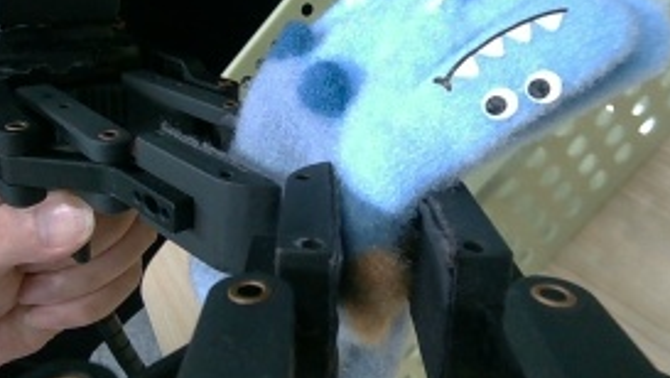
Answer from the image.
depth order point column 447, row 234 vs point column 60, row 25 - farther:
Point column 60, row 25
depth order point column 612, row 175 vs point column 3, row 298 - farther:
Point column 612, row 175
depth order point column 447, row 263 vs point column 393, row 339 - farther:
Point column 393, row 339
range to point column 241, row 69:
335 mm
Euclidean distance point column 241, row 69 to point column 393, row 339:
270 mm
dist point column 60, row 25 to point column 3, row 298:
96 mm
